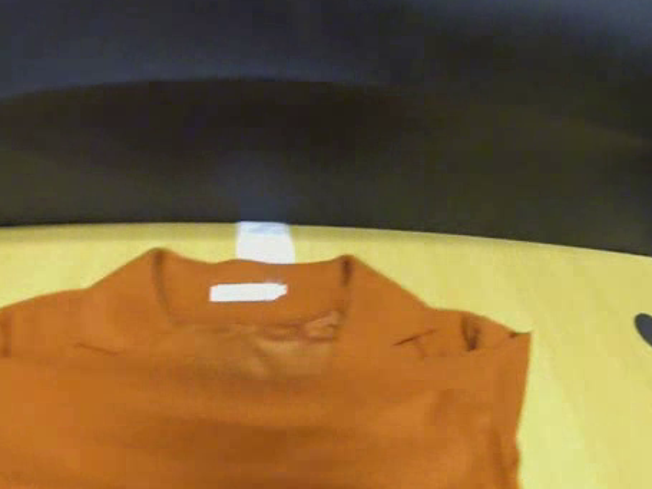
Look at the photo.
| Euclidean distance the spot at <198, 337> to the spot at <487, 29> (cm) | 29 |
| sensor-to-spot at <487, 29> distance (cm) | 24 |
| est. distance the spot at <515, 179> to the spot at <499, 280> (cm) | 10 |
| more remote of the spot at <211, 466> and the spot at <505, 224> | spot at <505, 224> |
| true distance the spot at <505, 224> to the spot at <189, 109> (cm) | 30 |
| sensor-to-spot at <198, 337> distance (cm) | 30 |
